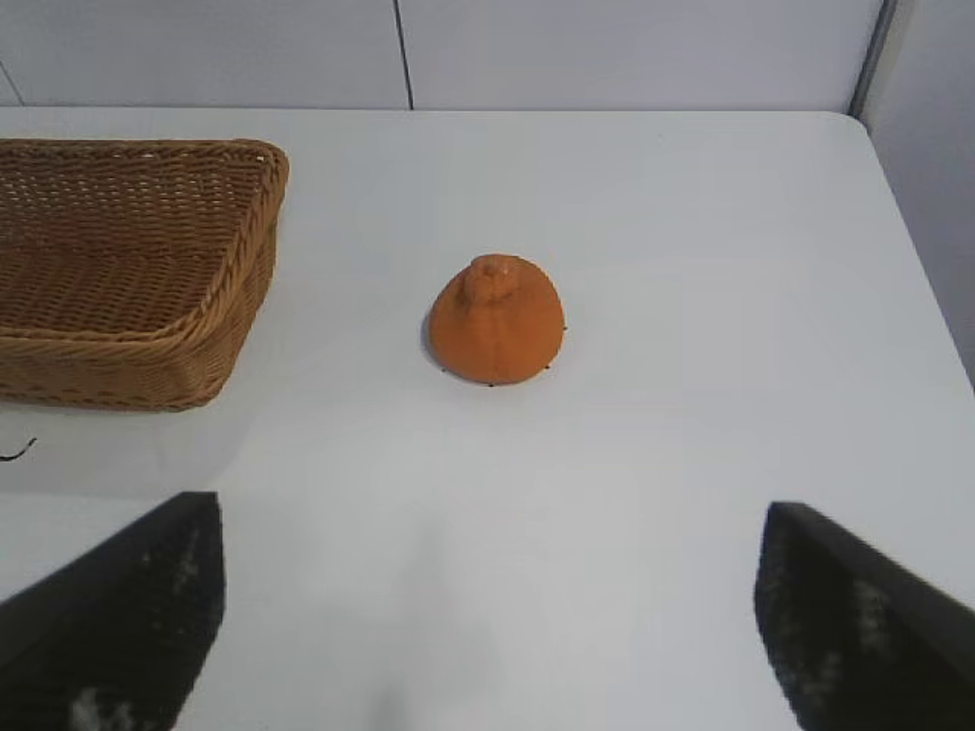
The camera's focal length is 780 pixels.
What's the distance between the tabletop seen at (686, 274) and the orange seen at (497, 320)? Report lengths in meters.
approximately 0.151 meters
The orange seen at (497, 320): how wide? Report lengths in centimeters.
approximately 8.2 centimeters
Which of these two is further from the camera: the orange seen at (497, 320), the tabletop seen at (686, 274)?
the tabletop
